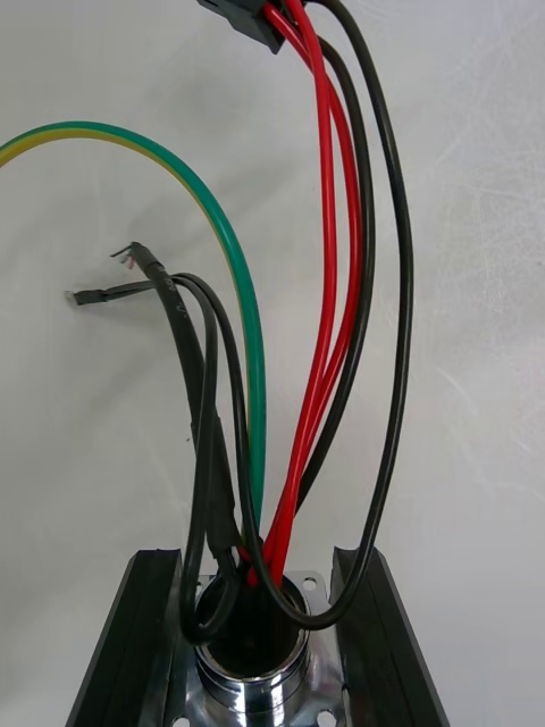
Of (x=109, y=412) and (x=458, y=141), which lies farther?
(x=109, y=412)

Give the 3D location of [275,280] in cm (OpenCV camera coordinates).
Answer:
(0.2, -3.0, 16.1)

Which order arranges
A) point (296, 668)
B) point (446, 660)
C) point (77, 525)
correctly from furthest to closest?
point (77, 525), point (446, 660), point (296, 668)

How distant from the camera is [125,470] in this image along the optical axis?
194mm

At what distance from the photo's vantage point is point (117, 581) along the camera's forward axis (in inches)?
8.08

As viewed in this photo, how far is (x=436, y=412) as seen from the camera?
15.4 cm

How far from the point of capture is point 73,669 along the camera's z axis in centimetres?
22.2

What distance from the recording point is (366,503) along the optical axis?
0.166 meters

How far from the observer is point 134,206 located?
0.562ft

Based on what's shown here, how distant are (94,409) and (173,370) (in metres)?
0.043

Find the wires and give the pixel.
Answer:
[328,283]

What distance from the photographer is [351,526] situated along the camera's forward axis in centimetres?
16.9

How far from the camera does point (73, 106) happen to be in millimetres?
171

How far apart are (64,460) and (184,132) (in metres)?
0.149

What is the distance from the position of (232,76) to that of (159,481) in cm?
15.8

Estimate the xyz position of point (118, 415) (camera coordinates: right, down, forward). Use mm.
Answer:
(-64, 23, 190)

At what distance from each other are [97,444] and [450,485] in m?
0.145
